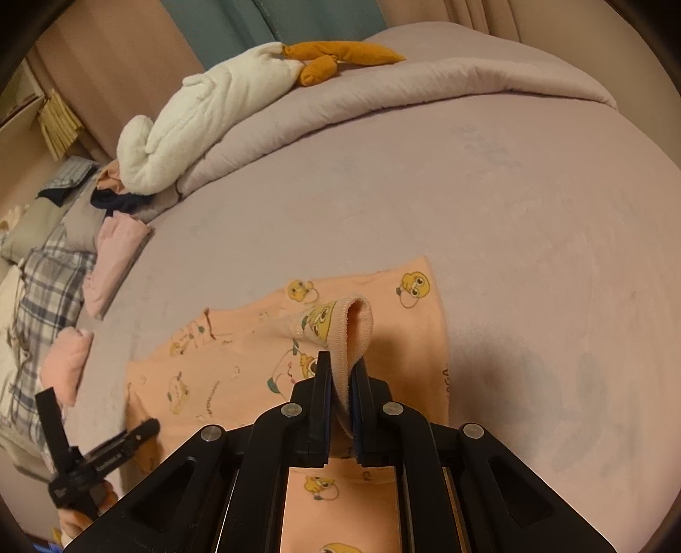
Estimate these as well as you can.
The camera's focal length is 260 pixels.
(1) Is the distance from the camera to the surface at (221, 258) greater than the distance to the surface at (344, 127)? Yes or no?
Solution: No
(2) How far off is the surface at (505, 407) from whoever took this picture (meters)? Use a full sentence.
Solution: The distance from the camera to the surface at (505, 407) is 0.134 m.
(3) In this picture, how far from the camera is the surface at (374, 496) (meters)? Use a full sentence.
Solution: In camera coordinates, the surface at (374, 496) has a depth of 0.131 m.
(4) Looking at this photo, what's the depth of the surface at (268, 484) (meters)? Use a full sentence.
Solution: From the viewpoint of this photo, the surface at (268, 484) is 0.049 m away.
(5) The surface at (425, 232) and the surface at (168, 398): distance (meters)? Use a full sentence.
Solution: The distance separating the surface at (425, 232) and the surface at (168, 398) is roughly 0.321 m.
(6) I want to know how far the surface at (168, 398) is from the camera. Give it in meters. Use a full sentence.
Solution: From the look of it, the surface at (168, 398) is 0.232 m from the camera.
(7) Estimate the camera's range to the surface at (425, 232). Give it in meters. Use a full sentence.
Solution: Looking through the camera, the surface at (425, 232) is about 0.229 m away.
